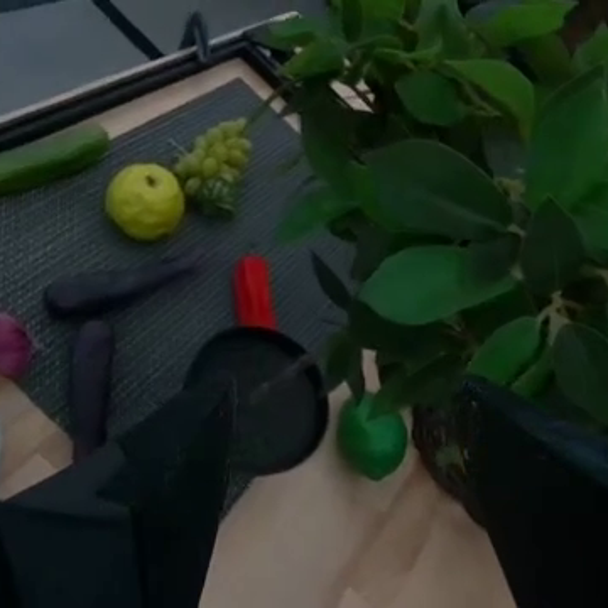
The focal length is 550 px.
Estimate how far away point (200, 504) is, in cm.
8.2
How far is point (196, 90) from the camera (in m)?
0.701
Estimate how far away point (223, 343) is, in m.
0.451
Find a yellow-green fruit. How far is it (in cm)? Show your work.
Position in the image: (146, 200)
Edges: (105, 201), (184, 201)
Size in the image = 184 - 105 = 79 px
True size ≈ 7.6 cm
Depth = focal length × true size / size in the image = 550 × 7.6 / 79 = 52.9 cm
